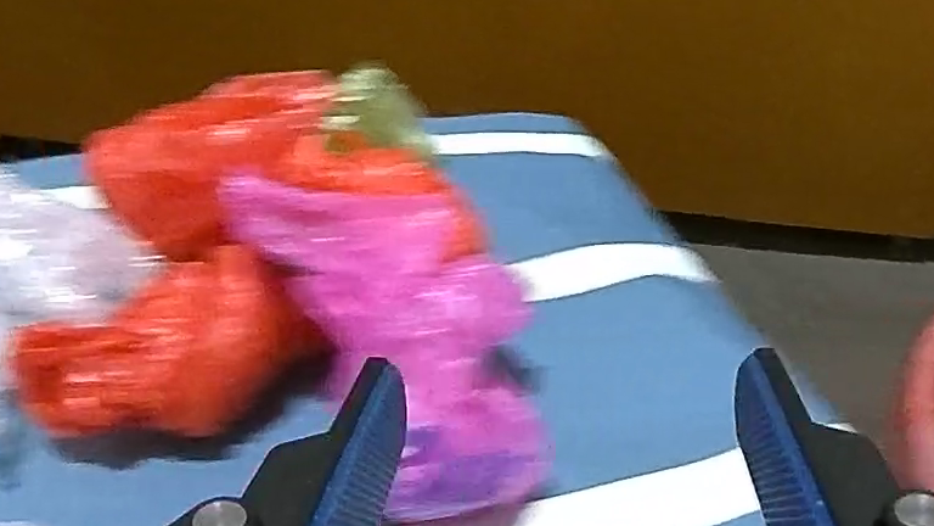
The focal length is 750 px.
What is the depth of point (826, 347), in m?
1.071
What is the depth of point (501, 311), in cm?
24.9
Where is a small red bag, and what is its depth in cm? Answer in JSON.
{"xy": [193, 347], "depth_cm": 23.0}
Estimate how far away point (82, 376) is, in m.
0.211
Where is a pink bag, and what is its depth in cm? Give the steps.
Location: (376, 275)
Edges: (334, 360), (504, 267)
Size in pixels = √((504 - 334)² + (360 - 267)²) = 194 px
True size ≈ 6.8 cm
Depth = focal length · true size / size in pixels = 750 · 6.8 / 194 = 26.3 cm
